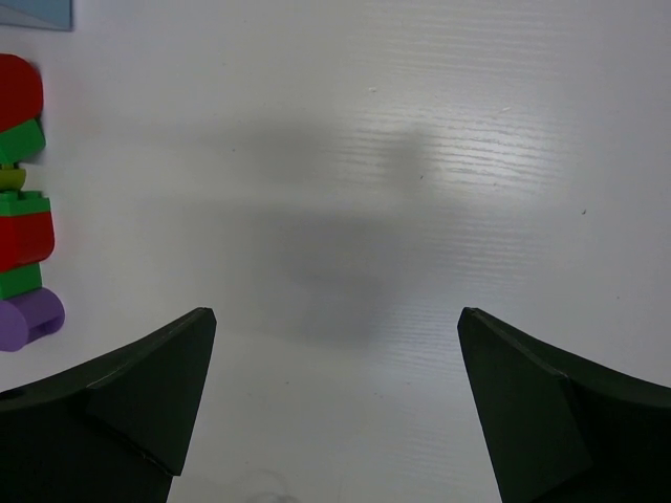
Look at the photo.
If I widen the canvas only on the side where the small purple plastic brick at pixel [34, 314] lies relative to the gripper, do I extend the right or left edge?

left

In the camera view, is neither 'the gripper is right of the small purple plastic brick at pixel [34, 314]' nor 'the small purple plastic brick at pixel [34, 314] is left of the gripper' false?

yes

